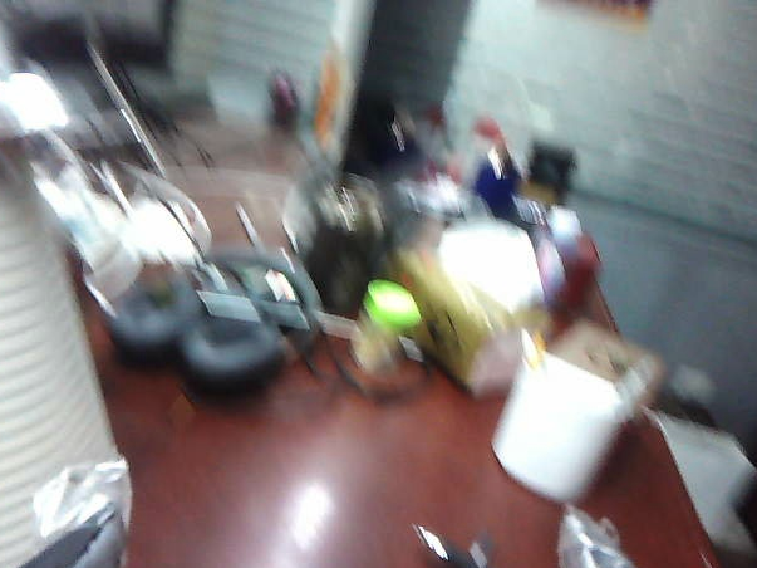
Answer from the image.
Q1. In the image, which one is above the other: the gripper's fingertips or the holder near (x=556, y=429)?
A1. The holder near (x=556, y=429).

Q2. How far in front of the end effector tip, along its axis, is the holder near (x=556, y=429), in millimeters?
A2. 296 millimeters.

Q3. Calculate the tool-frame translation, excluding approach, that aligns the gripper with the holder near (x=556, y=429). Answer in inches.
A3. 5.4 inches right, 9.4 inches down.

